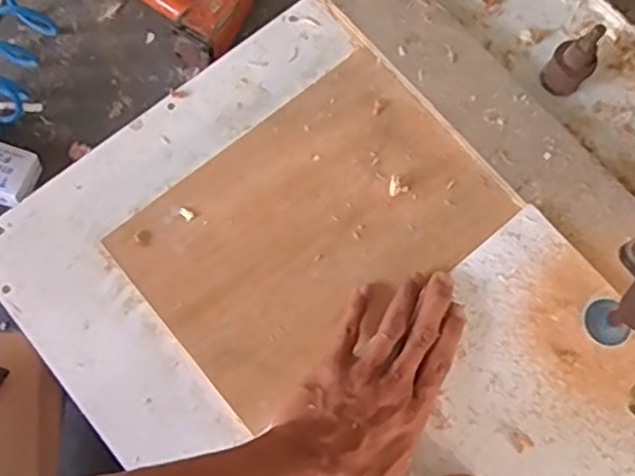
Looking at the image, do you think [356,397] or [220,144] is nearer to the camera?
[356,397]

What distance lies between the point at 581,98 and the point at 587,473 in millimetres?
308

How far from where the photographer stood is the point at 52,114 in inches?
32.19

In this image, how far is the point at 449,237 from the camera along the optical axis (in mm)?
567

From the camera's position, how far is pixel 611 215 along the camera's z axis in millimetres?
569

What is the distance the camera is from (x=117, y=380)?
0.523m

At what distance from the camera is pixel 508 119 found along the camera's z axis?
1.928 ft

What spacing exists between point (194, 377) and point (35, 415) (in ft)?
0.514

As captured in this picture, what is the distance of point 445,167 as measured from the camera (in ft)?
1.912

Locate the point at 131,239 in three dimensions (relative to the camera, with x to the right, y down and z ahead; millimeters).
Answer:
(-145, 1, 546)

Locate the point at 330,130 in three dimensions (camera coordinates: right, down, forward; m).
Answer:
(0.010, -0.089, 0.586)

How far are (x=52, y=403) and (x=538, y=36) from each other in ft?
1.741

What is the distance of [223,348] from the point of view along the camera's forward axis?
0.531m

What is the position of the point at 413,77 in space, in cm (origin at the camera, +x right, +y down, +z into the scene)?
(8.0, -13.5, 59.8)

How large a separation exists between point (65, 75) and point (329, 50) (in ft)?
1.260

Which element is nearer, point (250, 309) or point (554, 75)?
point (250, 309)

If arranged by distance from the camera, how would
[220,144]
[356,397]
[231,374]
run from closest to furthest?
[356,397] < [231,374] < [220,144]

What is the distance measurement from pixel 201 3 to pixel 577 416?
59.2 cm

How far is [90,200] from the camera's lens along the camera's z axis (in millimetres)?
562

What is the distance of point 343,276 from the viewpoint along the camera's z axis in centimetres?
55.2

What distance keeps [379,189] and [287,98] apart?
11.0cm

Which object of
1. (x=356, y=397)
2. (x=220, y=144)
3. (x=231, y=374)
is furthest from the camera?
(x=220, y=144)

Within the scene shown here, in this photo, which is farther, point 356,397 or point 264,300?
point 264,300
